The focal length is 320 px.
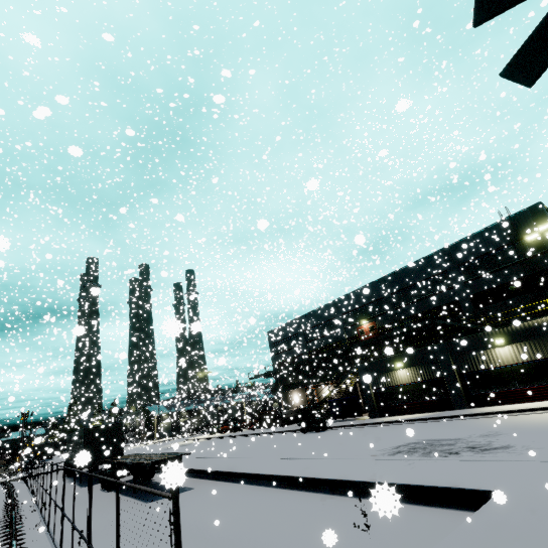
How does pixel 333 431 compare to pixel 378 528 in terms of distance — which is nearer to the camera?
pixel 378 528

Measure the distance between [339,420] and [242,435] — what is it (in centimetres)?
1272

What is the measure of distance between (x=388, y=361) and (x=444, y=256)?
43.0 feet

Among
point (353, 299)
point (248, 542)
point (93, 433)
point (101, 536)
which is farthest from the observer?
point (353, 299)

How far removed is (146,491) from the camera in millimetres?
3030

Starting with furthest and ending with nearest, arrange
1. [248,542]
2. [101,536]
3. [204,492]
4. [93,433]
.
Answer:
[93,433], [204,492], [101,536], [248,542]

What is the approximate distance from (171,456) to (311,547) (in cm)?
1045

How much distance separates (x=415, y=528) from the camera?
6574 mm

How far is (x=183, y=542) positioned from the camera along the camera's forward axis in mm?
7978

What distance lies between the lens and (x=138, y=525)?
10.6 m

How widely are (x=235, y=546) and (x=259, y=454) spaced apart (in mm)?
14355

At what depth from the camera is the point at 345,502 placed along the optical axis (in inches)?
357

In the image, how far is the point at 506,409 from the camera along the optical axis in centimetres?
1823

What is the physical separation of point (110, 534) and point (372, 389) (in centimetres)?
2429

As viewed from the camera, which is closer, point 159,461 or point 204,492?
point 204,492

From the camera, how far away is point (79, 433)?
2586 cm

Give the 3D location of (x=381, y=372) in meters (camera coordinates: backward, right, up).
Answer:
(-28.65, 9.83, -9.13)

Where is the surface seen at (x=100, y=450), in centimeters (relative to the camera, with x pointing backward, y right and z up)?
(-2353, -1289, -1329)

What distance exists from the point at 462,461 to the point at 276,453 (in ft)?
43.2

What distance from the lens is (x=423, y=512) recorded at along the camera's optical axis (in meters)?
7.33

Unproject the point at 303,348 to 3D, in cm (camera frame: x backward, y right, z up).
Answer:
(-4830, 459, -1156)

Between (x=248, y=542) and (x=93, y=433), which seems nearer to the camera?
(x=248, y=542)

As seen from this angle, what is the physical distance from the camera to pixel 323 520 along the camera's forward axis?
8.00 metres
